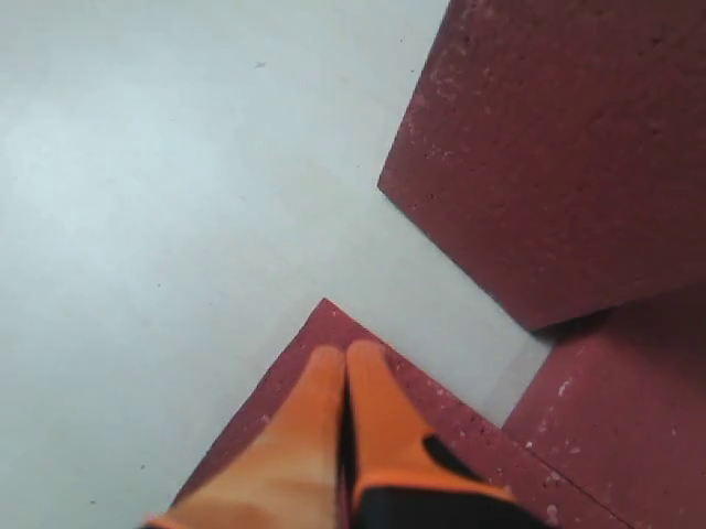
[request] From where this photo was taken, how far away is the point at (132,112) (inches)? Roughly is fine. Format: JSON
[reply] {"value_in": 13}
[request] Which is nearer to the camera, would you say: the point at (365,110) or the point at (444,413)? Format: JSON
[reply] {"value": "point at (444,413)"}
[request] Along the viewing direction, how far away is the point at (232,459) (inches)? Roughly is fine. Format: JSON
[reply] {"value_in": 10}
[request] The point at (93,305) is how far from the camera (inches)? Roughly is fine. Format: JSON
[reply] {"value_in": 12}
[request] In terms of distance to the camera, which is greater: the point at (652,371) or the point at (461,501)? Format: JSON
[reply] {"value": "point at (652,371)"}
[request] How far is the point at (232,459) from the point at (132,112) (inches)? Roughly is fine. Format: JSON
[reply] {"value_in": 8}
